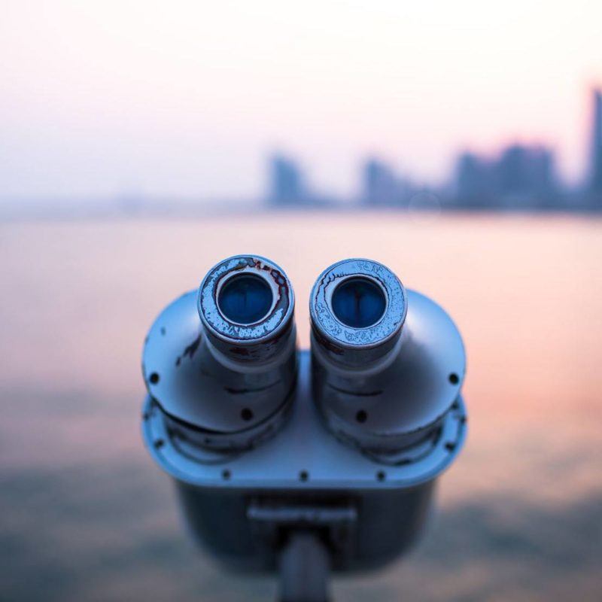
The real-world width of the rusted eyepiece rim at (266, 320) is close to 5.6 centimetres.
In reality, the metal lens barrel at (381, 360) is 9.9 centimetres wide.
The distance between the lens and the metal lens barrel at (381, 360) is 63.1 centimetres.
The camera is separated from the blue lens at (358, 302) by 60.4 centimetres.
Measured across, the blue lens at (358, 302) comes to 3.2 centimetres.
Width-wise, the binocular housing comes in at 21.1 centimetres.
